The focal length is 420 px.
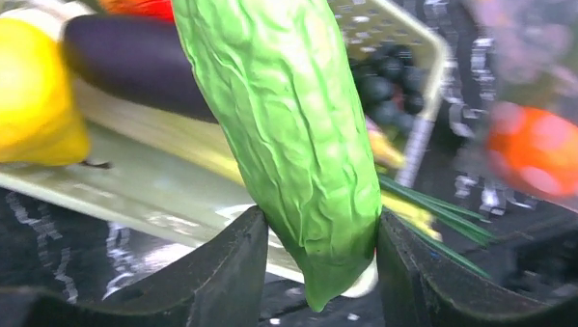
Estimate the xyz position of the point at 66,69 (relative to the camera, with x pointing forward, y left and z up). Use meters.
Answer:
(0.220, 0.111, 0.047)

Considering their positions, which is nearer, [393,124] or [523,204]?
[393,124]

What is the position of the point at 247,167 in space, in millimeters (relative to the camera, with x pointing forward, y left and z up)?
(124, 12, -1)

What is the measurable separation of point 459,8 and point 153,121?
1.120 feet

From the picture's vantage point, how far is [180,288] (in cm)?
8.0

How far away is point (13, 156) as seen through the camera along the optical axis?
0.217 meters

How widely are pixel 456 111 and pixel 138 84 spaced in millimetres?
334

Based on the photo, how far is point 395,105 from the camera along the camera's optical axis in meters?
0.304

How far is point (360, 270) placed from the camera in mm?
142

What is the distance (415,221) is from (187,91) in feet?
0.561

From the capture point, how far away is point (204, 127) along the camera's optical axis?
27.6cm

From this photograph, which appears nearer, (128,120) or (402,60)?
(128,120)

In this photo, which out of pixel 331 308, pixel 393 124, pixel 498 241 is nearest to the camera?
pixel 393 124

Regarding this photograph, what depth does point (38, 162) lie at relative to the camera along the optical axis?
239 mm

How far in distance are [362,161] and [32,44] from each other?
17.5 cm

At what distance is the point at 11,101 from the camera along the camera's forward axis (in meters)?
0.199

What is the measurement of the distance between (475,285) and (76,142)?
0.231 m

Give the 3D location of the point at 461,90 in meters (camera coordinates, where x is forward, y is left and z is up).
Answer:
(0.433, -0.186, 0.079)

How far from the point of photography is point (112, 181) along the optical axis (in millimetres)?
304

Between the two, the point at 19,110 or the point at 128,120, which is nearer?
the point at 19,110

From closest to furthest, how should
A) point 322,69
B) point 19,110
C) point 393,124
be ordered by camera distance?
point 322,69 < point 19,110 < point 393,124

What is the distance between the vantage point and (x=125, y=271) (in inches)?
12.50

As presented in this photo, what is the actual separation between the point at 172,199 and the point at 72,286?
9.0 centimetres
